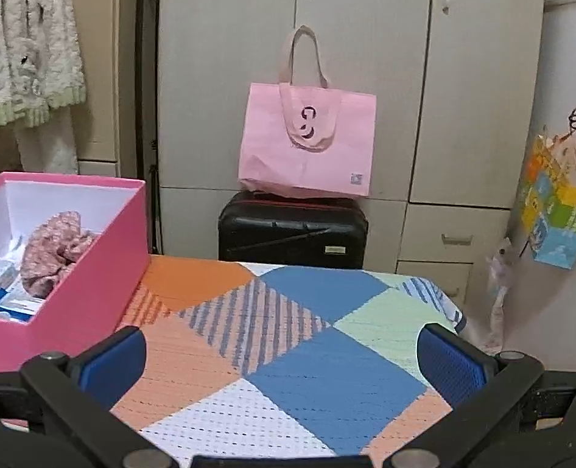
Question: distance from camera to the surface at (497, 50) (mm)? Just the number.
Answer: 1056

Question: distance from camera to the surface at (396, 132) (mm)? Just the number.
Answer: 1156

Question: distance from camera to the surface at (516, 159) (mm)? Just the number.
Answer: 1184

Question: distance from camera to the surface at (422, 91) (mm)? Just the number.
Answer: 1109

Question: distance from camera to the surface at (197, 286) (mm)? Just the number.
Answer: 507

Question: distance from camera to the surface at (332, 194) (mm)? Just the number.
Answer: 1056

